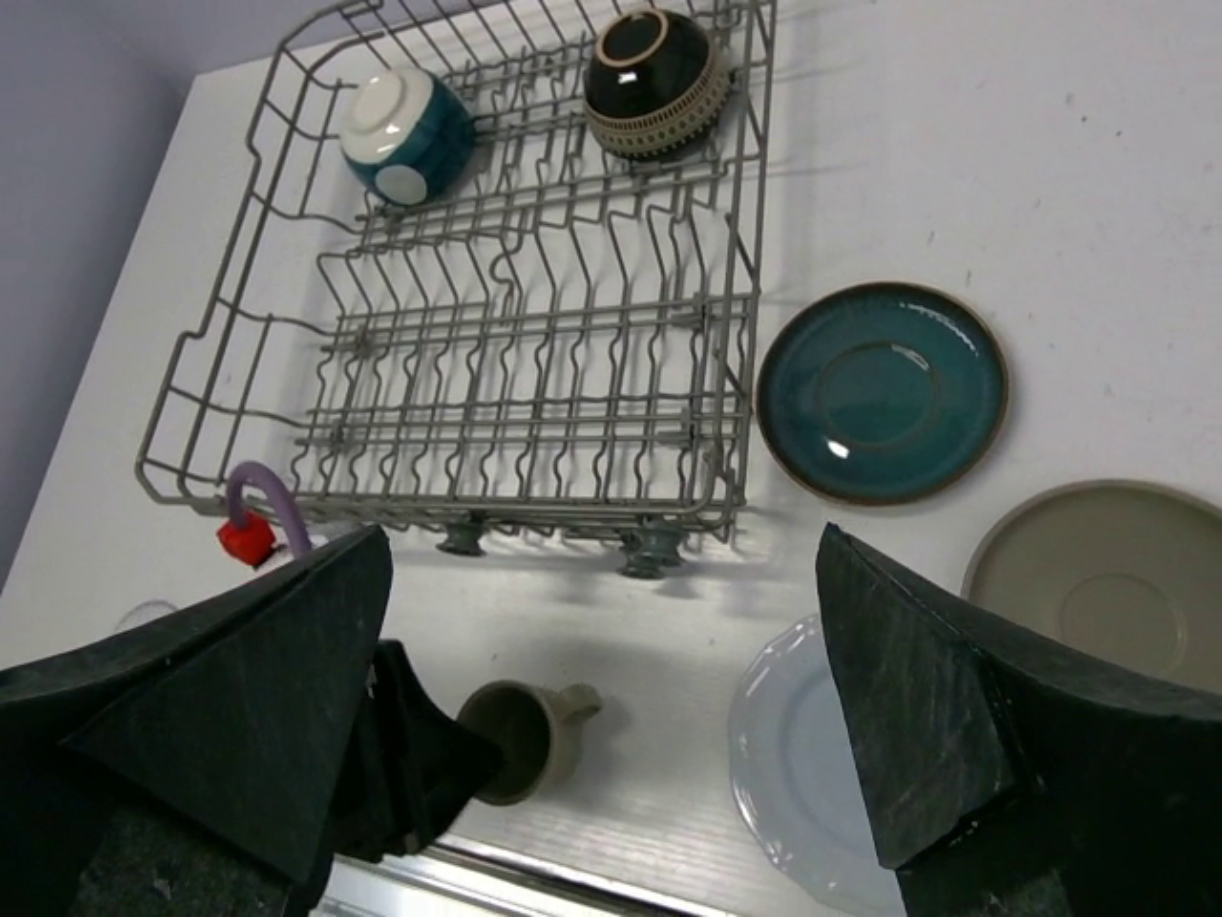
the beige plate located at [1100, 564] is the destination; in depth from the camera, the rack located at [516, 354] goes closer
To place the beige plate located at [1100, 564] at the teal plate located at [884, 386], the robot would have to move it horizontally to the left in the image.
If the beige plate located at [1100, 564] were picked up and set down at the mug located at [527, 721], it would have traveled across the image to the left.
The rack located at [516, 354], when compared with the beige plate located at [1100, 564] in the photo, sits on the left.
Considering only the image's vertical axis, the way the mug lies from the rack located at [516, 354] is down.
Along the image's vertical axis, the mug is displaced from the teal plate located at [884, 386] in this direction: down.
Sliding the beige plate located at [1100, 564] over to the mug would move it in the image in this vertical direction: down.
